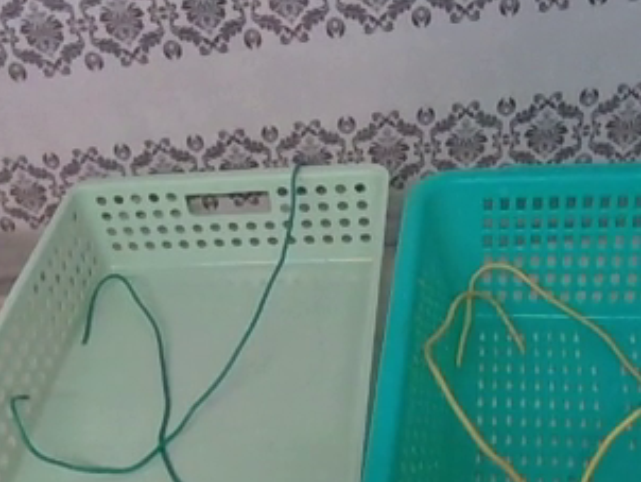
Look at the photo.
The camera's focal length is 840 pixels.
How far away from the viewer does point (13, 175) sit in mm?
~680 millimetres.

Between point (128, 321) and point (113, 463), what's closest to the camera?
Point (113, 463).

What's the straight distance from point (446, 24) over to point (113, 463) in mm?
~379 millimetres.

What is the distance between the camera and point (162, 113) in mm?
~647 millimetres.

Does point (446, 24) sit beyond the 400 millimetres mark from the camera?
Yes.

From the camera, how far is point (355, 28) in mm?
~607 millimetres.

